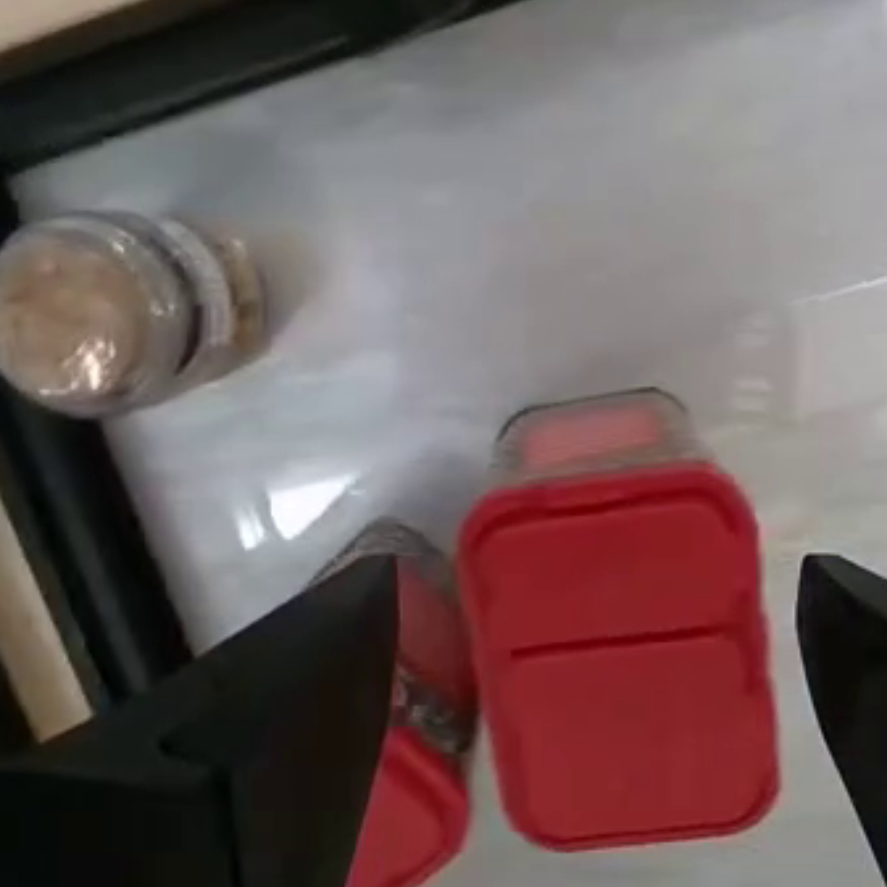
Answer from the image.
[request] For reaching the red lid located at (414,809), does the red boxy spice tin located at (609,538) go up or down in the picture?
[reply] down
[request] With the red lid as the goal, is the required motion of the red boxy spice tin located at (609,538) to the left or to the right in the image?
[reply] left
